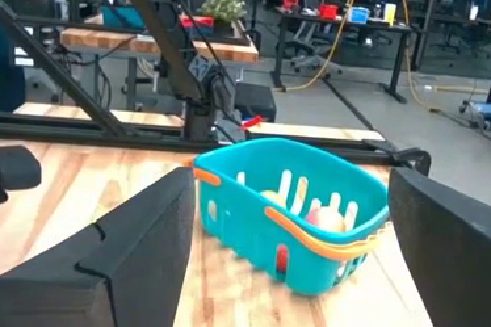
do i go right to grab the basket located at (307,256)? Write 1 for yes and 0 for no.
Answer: 1
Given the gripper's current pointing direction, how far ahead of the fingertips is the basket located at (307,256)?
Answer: 250 mm.
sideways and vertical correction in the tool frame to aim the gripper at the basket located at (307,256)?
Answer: 30 mm to the right / 227 mm down.
